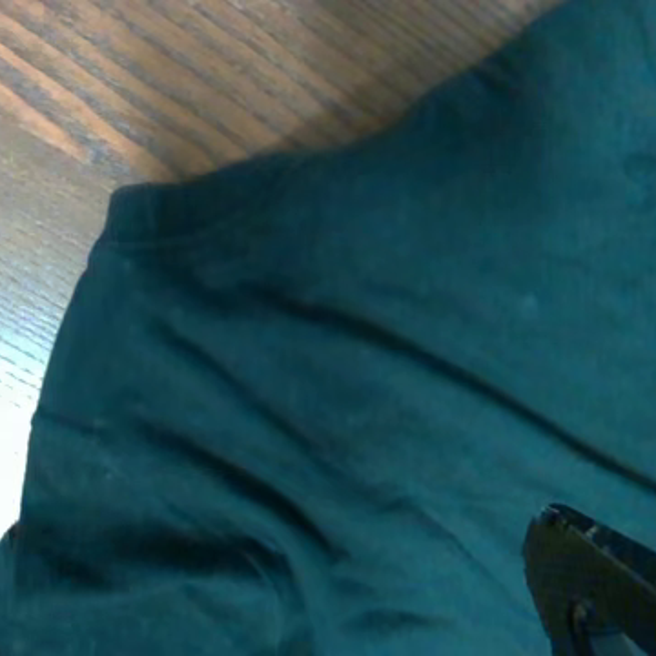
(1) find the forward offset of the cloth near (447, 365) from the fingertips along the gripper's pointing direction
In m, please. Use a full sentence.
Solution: Along the gripper's pointing direction, the cloth near (447, 365) lies ahead of the fingertips by 0.140 m.
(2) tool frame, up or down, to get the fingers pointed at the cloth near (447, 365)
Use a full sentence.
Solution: In gripper coordinates, pointing straight at the cloth near (447, 365) requires the gripper to move down.
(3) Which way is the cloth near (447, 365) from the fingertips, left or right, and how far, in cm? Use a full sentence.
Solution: Compared with the fingertips, the cloth near (447, 365) sits off to the side by 8.1 cm to the right.
